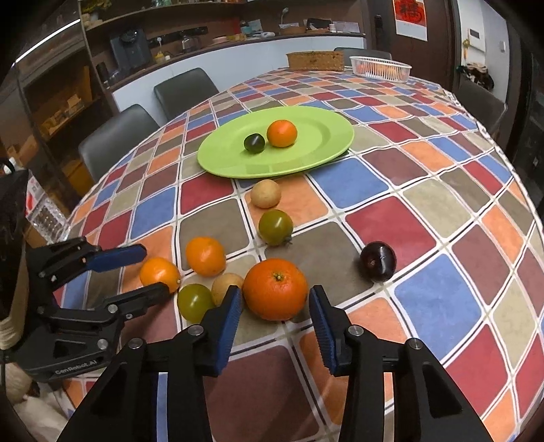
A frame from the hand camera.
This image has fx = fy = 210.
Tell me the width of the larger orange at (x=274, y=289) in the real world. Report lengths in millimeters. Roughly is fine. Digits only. 39
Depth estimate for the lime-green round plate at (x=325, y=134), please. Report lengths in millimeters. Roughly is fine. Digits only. 261
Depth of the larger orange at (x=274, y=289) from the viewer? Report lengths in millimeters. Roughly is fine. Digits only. 115
